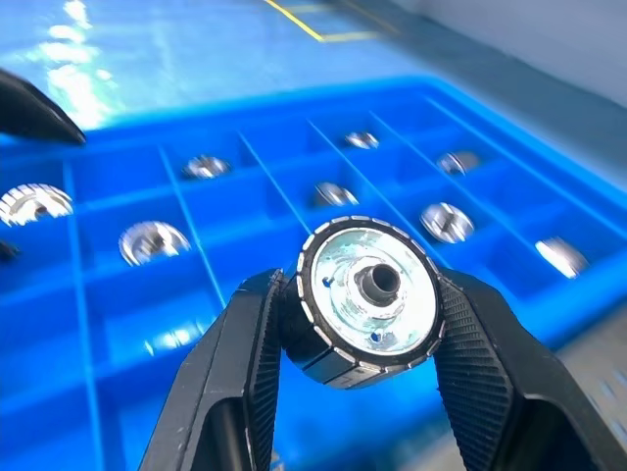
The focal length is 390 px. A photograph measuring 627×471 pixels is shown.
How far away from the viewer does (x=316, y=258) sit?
88 millimetres

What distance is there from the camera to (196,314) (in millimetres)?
196

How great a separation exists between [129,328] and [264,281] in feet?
0.420

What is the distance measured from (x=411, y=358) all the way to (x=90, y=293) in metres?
0.152

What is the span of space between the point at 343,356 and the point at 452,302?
28 millimetres

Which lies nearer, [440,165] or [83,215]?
[83,215]

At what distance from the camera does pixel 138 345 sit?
0.182 m

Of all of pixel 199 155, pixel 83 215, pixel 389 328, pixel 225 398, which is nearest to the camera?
pixel 225 398

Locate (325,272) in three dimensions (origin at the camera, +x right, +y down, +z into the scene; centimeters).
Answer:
(0.4, 0.8, 8.8)

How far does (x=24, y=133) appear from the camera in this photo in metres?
0.205

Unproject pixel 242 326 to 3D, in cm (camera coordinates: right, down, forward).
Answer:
(-1.3, 1.7, 7.5)

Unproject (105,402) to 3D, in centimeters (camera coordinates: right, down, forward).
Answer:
(-7.6, 6.2, 14.4)

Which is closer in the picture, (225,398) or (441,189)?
(225,398)

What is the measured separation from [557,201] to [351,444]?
0.623 feet

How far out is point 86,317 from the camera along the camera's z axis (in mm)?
165

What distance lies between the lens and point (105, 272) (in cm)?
17.4

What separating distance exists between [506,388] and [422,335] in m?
0.023

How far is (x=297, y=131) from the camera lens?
0.275 m

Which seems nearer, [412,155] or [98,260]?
[98,260]

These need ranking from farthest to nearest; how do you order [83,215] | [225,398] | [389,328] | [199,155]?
[199,155] > [83,215] > [389,328] > [225,398]

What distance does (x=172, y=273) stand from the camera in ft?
0.627

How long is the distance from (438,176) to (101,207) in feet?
0.642

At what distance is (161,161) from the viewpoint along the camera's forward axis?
24.2 cm
